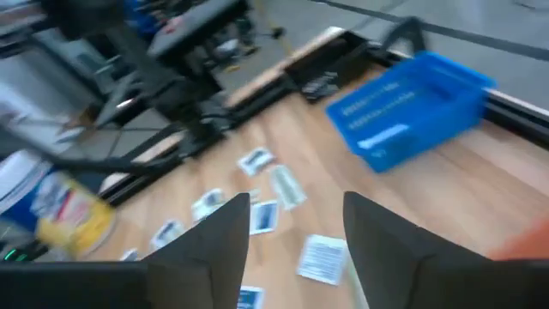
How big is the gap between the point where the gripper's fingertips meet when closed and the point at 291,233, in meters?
0.244

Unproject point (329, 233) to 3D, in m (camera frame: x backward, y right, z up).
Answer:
(-0.315, 0.065, -0.087)

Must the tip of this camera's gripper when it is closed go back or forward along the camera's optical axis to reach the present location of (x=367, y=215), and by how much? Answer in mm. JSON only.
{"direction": "back", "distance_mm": 25}

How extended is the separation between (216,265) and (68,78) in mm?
5971

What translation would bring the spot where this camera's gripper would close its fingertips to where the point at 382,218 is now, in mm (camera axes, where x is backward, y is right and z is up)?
(29, 21, 0)

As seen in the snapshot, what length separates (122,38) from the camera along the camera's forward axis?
48.5 centimetres

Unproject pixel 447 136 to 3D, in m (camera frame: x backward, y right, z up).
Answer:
(-0.313, 0.199, 0.021)

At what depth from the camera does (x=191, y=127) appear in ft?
1.896

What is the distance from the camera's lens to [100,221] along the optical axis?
552 mm

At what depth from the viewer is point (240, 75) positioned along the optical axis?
3.203m

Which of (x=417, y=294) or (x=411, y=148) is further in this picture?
(x=411, y=148)

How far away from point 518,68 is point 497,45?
26.1 centimetres

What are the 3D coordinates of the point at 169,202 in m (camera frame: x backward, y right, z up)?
(-0.531, -0.197, -0.090)

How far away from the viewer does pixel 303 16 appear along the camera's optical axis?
11.989 feet

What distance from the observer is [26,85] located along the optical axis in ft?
15.158

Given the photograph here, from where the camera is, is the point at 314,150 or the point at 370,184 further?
the point at 314,150

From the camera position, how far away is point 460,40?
5.750 feet

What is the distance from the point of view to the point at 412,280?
0.206 feet

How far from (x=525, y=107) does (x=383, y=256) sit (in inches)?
12.38

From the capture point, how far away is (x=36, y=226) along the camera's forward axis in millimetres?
483

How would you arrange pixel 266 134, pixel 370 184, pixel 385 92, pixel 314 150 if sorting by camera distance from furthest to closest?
1. pixel 266 134
2. pixel 314 150
3. pixel 385 92
4. pixel 370 184

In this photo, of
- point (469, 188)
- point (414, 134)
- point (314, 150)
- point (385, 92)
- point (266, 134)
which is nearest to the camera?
point (469, 188)

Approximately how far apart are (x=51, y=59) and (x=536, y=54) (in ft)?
19.308

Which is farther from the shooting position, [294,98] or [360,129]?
[294,98]

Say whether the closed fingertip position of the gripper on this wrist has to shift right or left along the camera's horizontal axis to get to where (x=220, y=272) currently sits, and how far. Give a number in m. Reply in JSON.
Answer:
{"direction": "left", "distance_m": 0.023}

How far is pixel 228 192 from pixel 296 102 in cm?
22.1

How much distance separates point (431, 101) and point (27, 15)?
1.470 feet
